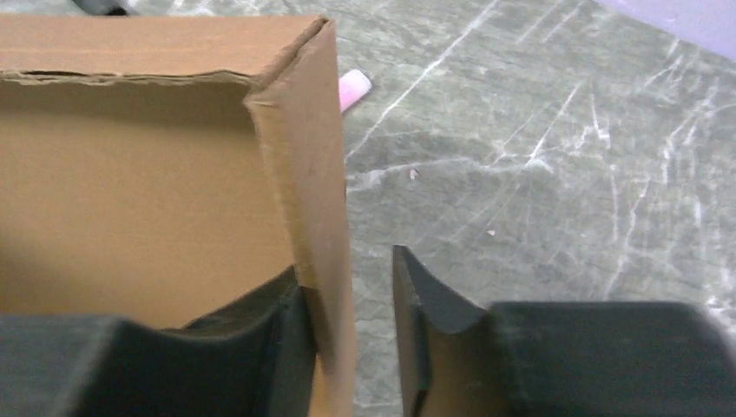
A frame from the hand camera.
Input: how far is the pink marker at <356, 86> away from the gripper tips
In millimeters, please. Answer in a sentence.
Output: The straight-line distance between the gripper tips and the pink marker at <356, 86> is 212mm.
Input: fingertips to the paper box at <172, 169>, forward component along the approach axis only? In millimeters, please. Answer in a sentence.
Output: Ignoring sideways offset, the paper box at <172, 169> is ahead of the fingertips along the gripper's axis by 32mm.
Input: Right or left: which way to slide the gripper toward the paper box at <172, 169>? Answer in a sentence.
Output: To center on the paper box at <172, 169>, the arm must translate left.
